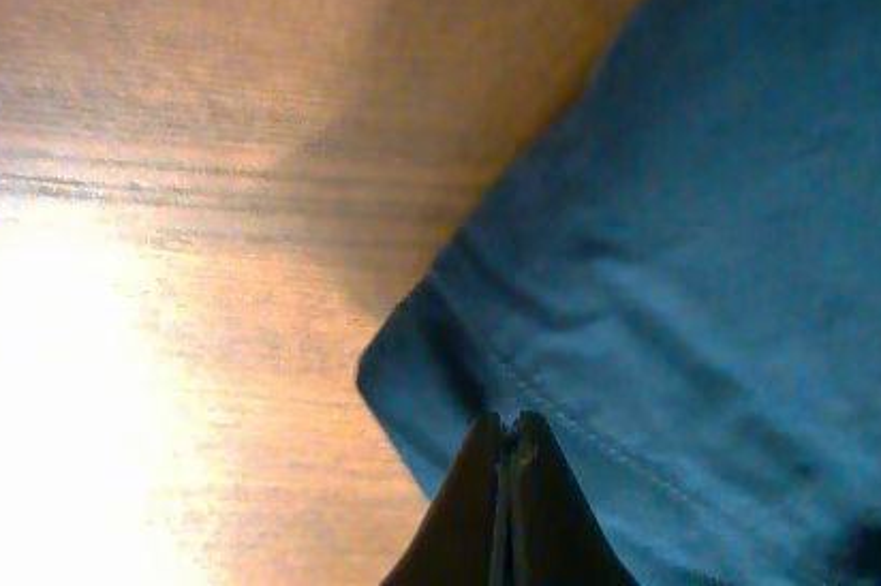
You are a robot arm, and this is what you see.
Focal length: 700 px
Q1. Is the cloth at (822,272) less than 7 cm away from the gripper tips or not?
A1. no

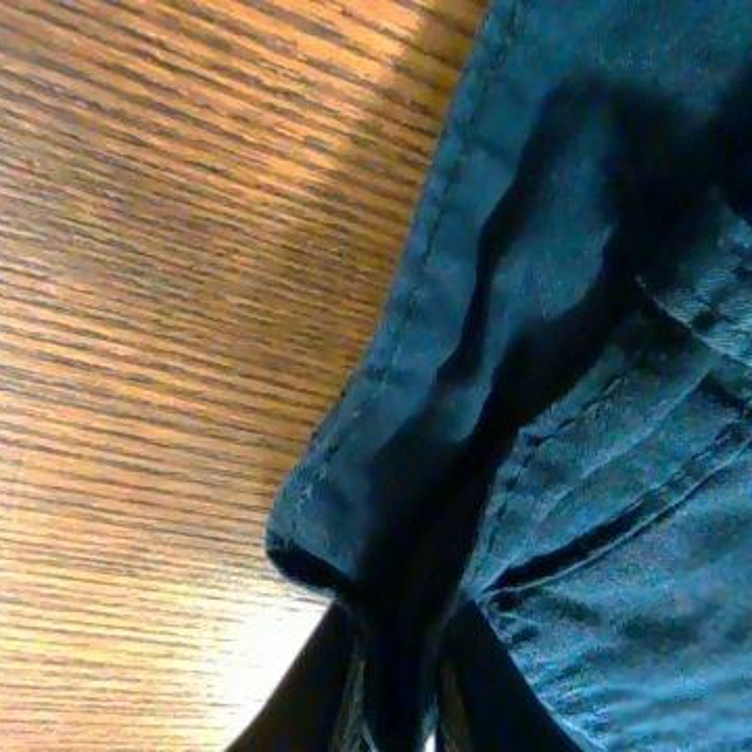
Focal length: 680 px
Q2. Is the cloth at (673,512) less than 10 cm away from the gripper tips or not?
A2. yes

